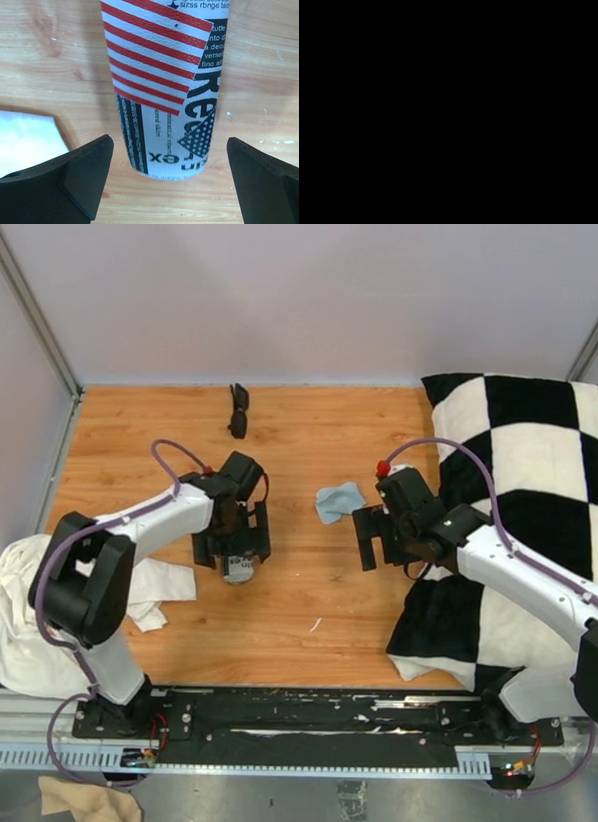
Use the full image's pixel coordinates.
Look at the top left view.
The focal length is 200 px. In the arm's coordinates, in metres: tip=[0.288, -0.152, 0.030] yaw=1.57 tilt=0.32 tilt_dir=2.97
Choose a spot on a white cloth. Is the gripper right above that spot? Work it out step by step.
White cloth: at (5, 140)
Spot straight below the gripper: (168, 122)
Gap right in the image ≈ -0.123 m
Gap up in the image ≈ -0.004 m
Image right, in the arm's axes = (cos(yaw), sin(yaw)) = (cos(1.57), sin(1.57)) = (0.001, 1.000)
Image up, in the arm's axes = (-sin(yaw), cos(yaw)) = (-1.000, 0.001)
Move = gap right × image right + gap up × image up = -0.123 × (0.001, 1.000) + (-0.004) × (-1.000, 0.001) = (0.004, -0.123) m
Target = tip + move = (0.288, -0.152) + (0.004, -0.123) = (0.292, -0.275) m
Length of the move = √(0.004² + (-0.123)²) = 0.123 m
Lined up (within 0.02 m)? 0.123 ≥ 0.02, so no
